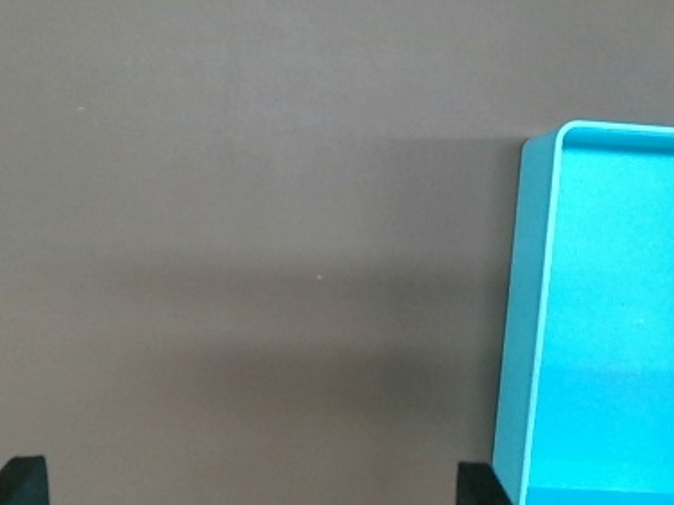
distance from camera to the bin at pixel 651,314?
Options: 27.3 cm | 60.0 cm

60.0 cm

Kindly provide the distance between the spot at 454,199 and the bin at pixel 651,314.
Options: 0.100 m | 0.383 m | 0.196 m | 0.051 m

0.196 m

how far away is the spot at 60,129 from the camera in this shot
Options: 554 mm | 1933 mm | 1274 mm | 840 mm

554 mm

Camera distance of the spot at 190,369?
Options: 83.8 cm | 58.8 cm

58.8 cm

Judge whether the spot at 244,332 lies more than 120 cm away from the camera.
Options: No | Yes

No

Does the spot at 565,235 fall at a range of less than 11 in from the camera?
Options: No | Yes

No

